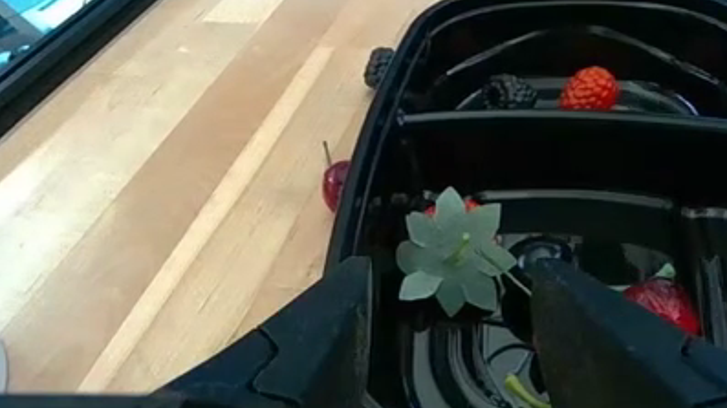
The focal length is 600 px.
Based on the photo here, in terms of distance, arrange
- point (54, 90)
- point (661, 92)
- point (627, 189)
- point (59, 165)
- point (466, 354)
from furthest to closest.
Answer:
1. point (54, 90)
2. point (59, 165)
3. point (661, 92)
4. point (627, 189)
5. point (466, 354)

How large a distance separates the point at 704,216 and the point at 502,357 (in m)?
0.098

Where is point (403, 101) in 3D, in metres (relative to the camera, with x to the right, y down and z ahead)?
(0.016, -0.041, 0.234)

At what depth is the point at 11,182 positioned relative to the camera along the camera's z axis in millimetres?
297

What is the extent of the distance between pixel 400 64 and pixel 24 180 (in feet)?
0.633

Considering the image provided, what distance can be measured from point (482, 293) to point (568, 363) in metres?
0.112

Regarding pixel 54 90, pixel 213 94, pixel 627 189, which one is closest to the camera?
pixel 627 189

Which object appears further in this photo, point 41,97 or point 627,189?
point 41,97

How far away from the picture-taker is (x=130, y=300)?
0.234 metres

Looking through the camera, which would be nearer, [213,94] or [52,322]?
[52,322]

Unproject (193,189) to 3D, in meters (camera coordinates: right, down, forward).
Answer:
(-0.077, -0.007, 0.276)

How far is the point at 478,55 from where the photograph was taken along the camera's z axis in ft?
0.921

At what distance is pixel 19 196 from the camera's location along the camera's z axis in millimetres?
288

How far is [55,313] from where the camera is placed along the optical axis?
9.23 inches

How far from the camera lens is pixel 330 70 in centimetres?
33.2

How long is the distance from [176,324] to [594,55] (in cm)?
21.9

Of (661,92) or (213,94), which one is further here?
(213,94)

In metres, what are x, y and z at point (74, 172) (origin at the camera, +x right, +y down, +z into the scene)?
(-0.140, -0.015, 0.296)

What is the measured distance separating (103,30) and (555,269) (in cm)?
37.7

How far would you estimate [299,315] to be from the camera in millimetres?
82

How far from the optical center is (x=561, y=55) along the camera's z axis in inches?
10.98

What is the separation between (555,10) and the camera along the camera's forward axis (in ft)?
0.884

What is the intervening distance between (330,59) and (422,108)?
0.371ft
